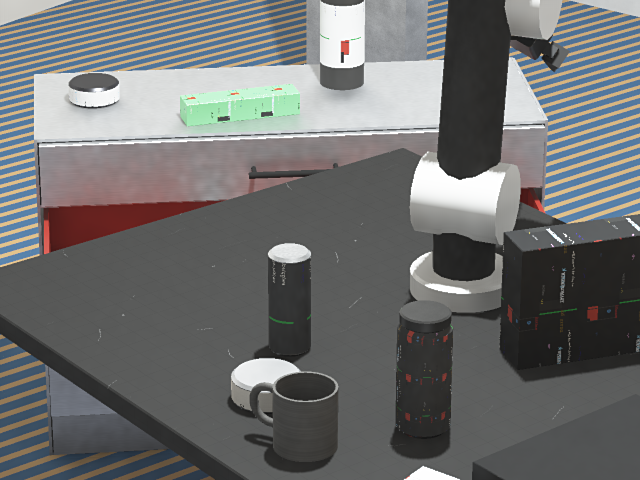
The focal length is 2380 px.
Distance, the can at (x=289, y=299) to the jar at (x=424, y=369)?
approx 0.9 ft

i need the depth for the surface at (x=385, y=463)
The camera is 8.9 ft from the surface at (x=385, y=463).

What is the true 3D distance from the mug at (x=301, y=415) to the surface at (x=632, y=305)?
roughly 1.6 ft

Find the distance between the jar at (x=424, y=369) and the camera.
About 8.9 ft from the camera.

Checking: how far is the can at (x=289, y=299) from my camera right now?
It's roughly 9.6 ft from the lens.

